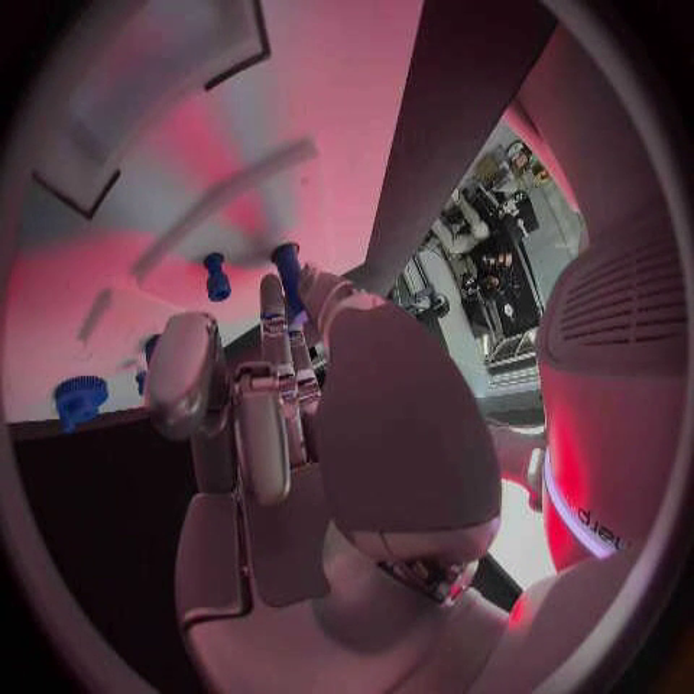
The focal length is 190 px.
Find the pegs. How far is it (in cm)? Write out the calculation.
Location: (217, 273)
Edges: (215, 253), (220, 302)
Size in pixels = √((220 − 215)² + (302 − 253)²) = 49 px
Actual size ≈ 2.3 cm
Distance = focal length × actual size ÷ size in pixels = 190 × 2.3 ÷ 49 = 8.9 cm
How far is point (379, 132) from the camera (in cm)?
8.1
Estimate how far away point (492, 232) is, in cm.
173.4
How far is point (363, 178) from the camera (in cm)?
10.9
